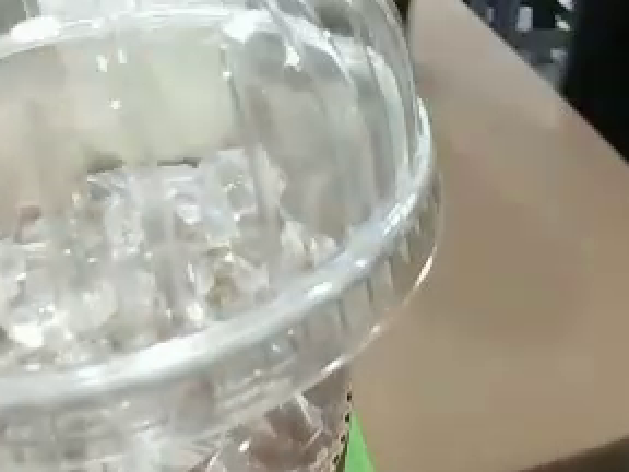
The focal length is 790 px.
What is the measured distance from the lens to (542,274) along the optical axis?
39.7 cm

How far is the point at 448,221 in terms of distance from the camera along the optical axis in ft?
1.417

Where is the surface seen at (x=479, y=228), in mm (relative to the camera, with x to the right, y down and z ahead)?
(90, -4, 427)

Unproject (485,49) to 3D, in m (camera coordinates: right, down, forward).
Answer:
(0.134, -0.142, 0.591)

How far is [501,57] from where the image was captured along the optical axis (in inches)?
22.76

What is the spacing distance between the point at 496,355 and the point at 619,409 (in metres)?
0.062

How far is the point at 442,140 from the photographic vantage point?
0.492m

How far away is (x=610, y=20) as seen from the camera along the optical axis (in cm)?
49.3

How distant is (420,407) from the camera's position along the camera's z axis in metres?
0.335

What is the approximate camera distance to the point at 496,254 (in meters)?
0.411

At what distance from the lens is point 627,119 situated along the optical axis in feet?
1.659
